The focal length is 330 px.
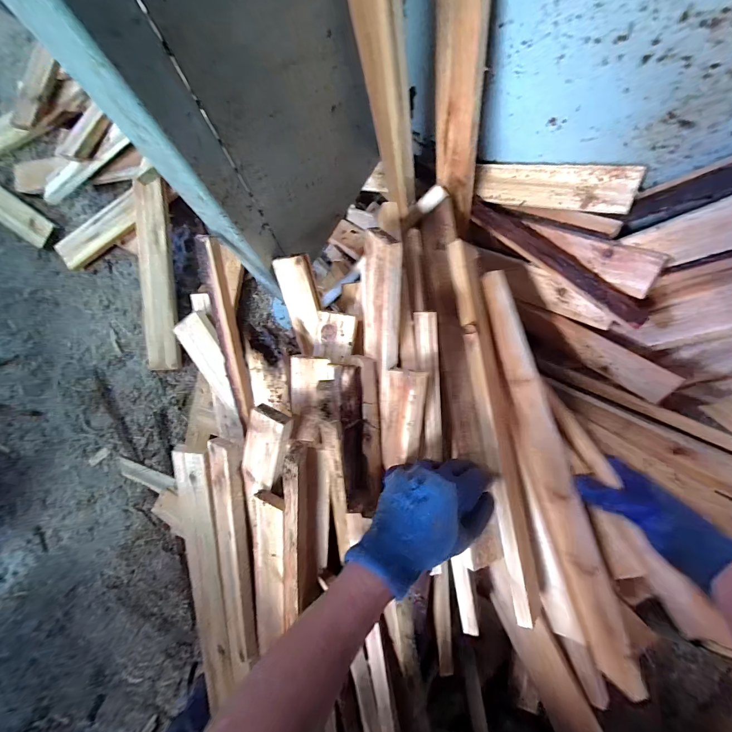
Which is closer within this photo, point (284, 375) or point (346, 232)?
point (284, 375)

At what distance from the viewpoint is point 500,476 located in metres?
0.39

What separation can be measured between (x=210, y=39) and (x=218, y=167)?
0.254 feet

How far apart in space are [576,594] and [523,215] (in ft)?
1.68

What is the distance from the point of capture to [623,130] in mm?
381

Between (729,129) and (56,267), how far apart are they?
102.4 centimetres

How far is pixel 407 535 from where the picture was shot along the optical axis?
30.3cm

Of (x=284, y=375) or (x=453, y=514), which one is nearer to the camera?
(x=453, y=514)

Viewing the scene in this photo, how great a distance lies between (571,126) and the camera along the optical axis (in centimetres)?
40.7

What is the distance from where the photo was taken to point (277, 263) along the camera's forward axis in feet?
1.41

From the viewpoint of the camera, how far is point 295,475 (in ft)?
1.11

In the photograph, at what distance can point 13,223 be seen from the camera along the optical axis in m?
0.62

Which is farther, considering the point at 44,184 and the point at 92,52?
the point at 44,184

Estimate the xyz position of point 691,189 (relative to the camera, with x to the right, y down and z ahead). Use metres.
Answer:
(0.356, -0.193, 0.359)

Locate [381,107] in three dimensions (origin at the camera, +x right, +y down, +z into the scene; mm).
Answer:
(17, -282, 357)

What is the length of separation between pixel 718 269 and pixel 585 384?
217mm

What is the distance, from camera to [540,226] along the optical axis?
47.9 cm

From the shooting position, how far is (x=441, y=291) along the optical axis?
17.06 inches

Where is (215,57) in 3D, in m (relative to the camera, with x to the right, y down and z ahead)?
(-0.103, -0.211, 0.225)

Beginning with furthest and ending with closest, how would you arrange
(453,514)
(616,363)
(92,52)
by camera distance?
(616,363)
(453,514)
(92,52)

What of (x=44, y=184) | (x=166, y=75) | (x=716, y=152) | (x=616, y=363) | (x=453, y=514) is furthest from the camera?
(x=44, y=184)

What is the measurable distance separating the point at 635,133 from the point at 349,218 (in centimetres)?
43.4
